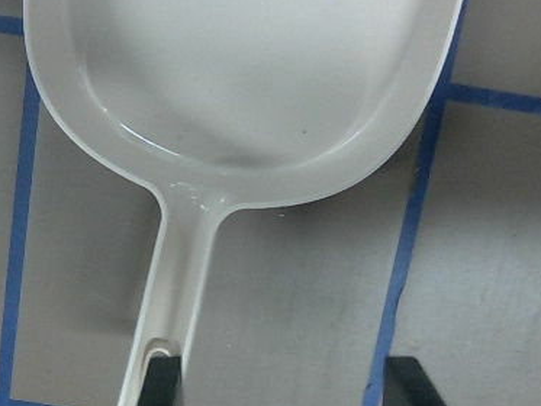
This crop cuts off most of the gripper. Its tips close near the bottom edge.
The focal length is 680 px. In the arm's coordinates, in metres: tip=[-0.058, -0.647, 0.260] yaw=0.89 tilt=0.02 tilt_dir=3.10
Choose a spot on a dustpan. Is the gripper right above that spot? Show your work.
Dustpan: pixel (237, 50)
Going straight down, the gripper lands at: (271, 206)
Error right in the picture ≈ -0.019 m
Error up in the picture ≈ 0.093 m
Picture right, in the arm's axes = (cos(yaw), sin(yaw)) = (cos(0.89), sin(0.89)) = (0.629, 0.777)
Picture up, in the arm's axes = (-sin(yaw), cos(yaw)) = (-0.777, 0.629)
Move = error right · picture right + error up · picture up = -0.019 · (0.629, 0.777) + 0.093 · (-0.777, 0.629) = (-0.084, 0.044) m
Target = tip + move = (-0.058, -0.647) + (-0.084, 0.044) = (-0.142, -0.603) m
Length of the move = √((-0.084)² + 0.044²) = 0.095 m
Lined up (within 0.02 m)? 0.095 ≥ 0.02, so no
